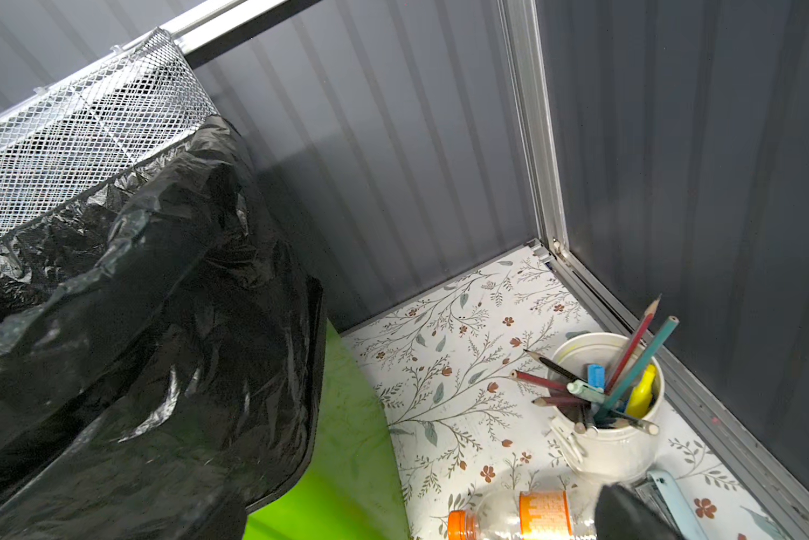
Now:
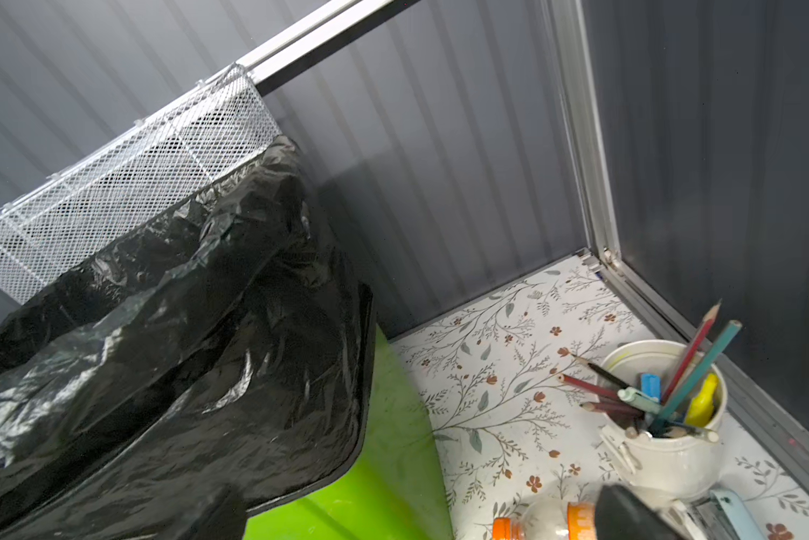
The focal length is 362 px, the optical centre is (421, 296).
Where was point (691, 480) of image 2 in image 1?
[632, 464]
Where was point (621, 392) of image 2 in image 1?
[569, 386]
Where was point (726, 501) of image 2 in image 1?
[661, 481]
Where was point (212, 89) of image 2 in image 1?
[131, 57]
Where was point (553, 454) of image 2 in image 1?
[506, 443]
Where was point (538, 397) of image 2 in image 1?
[492, 388]
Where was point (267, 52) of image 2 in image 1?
[197, 18]
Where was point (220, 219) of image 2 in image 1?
[133, 217]
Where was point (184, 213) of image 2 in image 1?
[101, 199]
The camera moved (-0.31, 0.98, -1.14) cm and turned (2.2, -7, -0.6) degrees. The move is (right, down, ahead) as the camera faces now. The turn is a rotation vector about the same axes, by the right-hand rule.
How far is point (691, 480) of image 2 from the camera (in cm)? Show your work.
In image 1: (632, 464)
Lens distortion: small, but non-square pixels can throw off triangulation
Depth by eye ~ 30.3 cm
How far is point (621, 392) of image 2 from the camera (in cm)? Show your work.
In image 1: (569, 386)
Lens distortion: small
Without the rotation = (569, 386) rotated by (-2.2, 7, 0.6) degrees = (624, 409)
Parallax in y = 409 - 392 = 17 px
Pixels from centre = 409 - 296 = 113 px
Depth = (focal length * move down - pixels from centre * move ahead) / parallax = (362 * 0.98 - 113 * (-1.14)) / 17 = (354.76 - (-128.82)) / 17 = 483.58 / 17 = 28.4 cm
